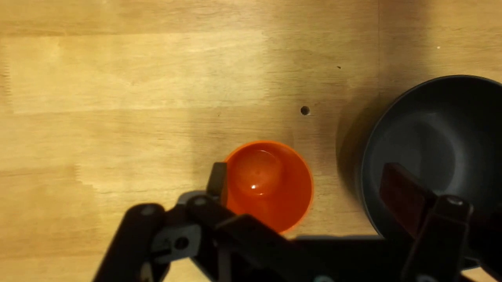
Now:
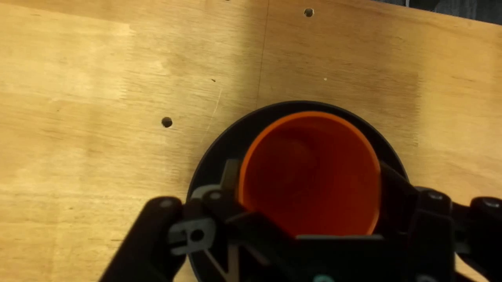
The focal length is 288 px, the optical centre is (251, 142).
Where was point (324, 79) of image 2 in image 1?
[437, 47]
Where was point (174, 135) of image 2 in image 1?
[313, 120]
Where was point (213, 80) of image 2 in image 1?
[338, 67]
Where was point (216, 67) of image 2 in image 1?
[339, 55]
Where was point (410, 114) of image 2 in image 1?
out of view
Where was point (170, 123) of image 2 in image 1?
[308, 111]
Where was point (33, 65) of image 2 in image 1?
[192, 81]
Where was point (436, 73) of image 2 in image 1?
out of view
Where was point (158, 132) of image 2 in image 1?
[299, 120]
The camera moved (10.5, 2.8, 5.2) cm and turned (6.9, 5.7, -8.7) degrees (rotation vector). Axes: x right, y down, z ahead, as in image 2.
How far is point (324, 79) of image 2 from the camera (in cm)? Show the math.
In image 1: (437, 47)
Lens distortion: small
Corrected for the turn = (437, 47) rotated by (-6.9, -5.7, 8.7) degrees = (403, 113)
Disparity in x = 403 - 324 = 79 px
Pixels from centre = 403 - 251 = 152 px
Depth = (focal length * move right - pixels from centre * move ahead) / disparity = (288 * 10.5 - 152 * 5.2) / 79 = (3024 - 790.4) / 79 = 2233.6 / 79 = 28.3 cm
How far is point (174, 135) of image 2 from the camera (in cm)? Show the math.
In image 1: (313, 120)
Lens distortion: small
Corrected for the turn = (313, 120) rotated by (-6.9, -5.7, 8.7) degrees = (284, 162)
Disparity in x = 284 - 174 = 110 px
Pixels from centre = 284 - 251 = 33 px
Depth = (focal length * move right - pixels from centre * move ahead) / disparity = (288 * 10.5 - 33 * 5.2) / 110 = (3024 - 171.6) / 110 = 2852.4 / 110 = 25.9 cm
